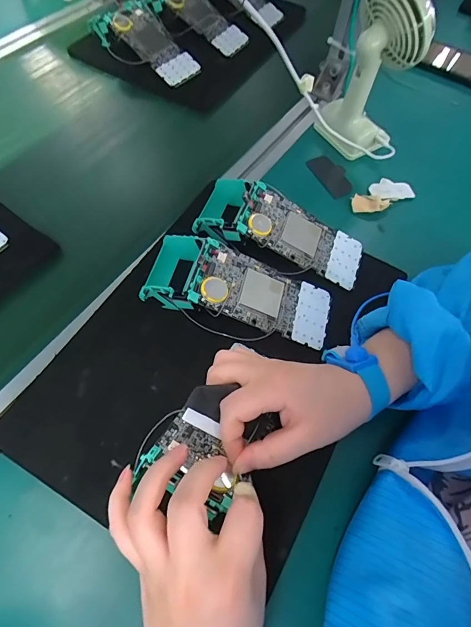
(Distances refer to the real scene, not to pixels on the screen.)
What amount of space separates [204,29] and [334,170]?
0.304 metres

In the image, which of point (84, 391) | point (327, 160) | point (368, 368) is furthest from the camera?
point (327, 160)

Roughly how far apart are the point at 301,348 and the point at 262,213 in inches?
5.63

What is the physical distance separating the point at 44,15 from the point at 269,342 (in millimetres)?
723

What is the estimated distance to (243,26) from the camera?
58.7 cm

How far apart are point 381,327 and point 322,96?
0.389 metres

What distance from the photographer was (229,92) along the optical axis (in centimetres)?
60.1

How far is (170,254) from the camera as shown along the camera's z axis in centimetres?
37.8

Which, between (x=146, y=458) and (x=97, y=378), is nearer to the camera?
(x=146, y=458)

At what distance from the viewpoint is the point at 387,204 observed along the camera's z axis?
45.3 centimetres

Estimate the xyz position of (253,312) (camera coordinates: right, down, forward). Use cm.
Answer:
(1.6, -0.1, 34.3)

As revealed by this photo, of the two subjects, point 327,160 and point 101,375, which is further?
point 327,160

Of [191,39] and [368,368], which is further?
[191,39]

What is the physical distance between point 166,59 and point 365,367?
0.510 m

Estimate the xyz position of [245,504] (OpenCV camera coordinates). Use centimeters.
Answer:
(0.6, 11.0, 21.7)

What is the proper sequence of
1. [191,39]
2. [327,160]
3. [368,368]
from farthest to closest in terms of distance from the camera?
[191,39], [327,160], [368,368]

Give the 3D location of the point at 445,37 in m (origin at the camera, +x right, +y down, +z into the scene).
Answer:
(0.344, -0.452, 0.614)

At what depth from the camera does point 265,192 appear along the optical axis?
1.282 feet

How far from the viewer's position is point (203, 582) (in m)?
0.197

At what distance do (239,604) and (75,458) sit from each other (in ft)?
0.551

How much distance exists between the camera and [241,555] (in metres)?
0.205

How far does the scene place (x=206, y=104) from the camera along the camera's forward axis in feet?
1.977

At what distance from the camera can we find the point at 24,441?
0.981 ft
